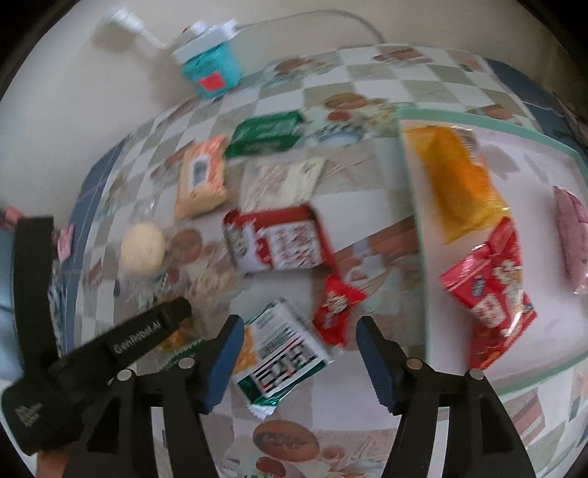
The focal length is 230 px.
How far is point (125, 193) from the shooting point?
11.65 inches

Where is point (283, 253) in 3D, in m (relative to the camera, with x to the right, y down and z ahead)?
(-0.009, -0.004, 0.149)

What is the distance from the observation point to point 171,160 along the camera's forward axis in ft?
0.898

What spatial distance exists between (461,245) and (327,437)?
0.173 m

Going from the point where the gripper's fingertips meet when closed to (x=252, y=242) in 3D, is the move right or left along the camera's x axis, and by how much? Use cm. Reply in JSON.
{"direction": "left", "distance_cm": 3.2}

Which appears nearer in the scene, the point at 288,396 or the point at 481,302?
the point at 481,302

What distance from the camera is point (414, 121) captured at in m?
0.155

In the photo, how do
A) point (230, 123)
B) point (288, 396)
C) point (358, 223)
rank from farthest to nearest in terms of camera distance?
point (230, 123) → point (358, 223) → point (288, 396)

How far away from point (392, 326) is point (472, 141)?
0.153m

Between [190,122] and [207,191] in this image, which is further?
[190,122]

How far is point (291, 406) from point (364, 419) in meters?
0.053

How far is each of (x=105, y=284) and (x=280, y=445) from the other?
0.316 meters

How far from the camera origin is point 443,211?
14.0 centimetres

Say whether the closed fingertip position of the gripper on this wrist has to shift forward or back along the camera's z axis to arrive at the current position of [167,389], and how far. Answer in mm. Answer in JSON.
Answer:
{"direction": "back", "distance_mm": 72}

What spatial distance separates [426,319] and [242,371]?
0.116 metres

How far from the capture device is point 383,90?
0.207 metres

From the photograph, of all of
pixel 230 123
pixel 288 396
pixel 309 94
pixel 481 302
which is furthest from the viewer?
pixel 230 123

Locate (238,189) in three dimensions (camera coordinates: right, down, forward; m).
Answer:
(-0.059, -0.069, 0.213)

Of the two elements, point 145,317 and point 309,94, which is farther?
point 309,94

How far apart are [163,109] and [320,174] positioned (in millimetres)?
460

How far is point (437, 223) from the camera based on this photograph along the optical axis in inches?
5.69

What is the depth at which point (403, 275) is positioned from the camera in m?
0.148

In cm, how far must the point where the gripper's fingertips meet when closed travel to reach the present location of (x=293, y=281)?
4.5

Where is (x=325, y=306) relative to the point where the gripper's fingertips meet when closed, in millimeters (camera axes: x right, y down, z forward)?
(16, -7, 13)

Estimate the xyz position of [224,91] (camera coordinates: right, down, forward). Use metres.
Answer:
(-0.131, -0.298, 0.306)

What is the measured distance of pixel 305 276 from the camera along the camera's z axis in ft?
0.550

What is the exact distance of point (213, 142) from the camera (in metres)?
0.214
